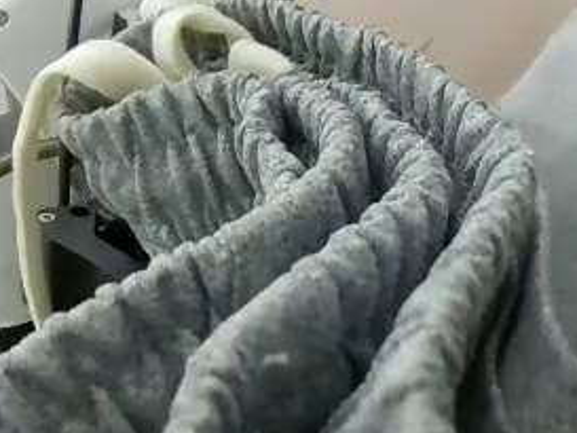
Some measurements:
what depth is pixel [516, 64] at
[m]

roughly 0.288 m

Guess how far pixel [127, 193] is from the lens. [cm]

roughly 16.5 cm

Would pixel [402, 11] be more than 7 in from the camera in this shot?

yes

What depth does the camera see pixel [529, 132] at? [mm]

roughly 252 mm

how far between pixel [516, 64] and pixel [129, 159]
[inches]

roughly 7.1 in

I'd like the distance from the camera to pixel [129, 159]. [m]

roughly 0.164 m

